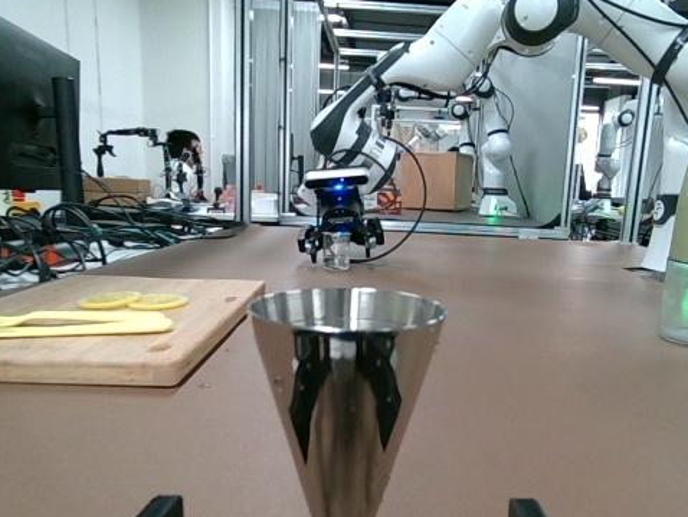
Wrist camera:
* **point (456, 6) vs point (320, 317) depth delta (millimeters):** 854
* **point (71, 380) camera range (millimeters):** 384
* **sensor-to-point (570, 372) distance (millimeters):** 441
